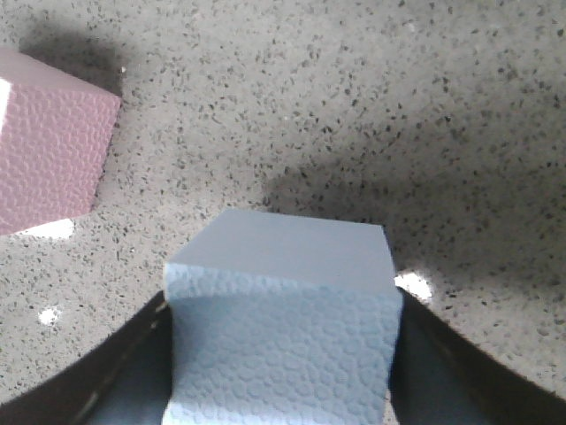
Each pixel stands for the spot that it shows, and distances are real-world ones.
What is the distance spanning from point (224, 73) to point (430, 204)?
0.331ft

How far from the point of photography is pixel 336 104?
6.92 inches

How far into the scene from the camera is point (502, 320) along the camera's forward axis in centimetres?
17.1

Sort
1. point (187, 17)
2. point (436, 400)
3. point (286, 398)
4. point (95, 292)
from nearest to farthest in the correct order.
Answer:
point (436, 400) < point (286, 398) < point (187, 17) < point (95, 292)

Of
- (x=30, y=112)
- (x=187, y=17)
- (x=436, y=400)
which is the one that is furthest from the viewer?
(x=187, y=17)

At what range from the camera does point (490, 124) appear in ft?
0.53

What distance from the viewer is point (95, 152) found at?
0.20 m

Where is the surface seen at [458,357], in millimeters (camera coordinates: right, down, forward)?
(33, 28, 81)

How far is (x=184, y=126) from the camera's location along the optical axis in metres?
0.20

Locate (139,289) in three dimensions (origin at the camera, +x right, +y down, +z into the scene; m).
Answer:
(-0.069, 0.042, 0.213)

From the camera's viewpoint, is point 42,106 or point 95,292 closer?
point 42,106

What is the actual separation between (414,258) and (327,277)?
78 millimetres

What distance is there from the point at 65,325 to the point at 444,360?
209mm

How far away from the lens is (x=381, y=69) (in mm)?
170

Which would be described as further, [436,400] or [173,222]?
[173,222]

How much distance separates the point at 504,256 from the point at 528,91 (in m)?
0.06

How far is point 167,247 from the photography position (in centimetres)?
20.6

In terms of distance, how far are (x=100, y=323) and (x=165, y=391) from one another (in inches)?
5.42

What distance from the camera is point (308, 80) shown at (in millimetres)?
177

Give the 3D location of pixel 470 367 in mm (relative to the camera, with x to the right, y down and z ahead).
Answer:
(33, 29, 77)

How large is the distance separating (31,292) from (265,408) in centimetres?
17.4

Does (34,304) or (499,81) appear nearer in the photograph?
(499,81)

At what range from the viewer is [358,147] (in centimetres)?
17.6
